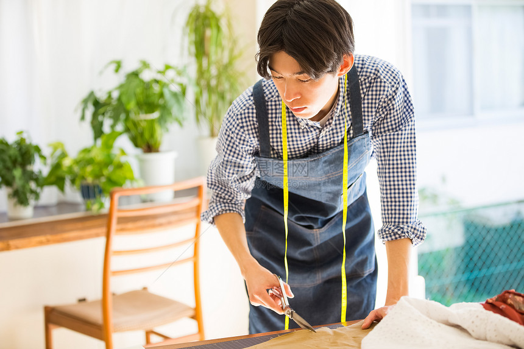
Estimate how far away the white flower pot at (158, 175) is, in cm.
219.9
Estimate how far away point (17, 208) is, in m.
1.99
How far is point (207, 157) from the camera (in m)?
2.32
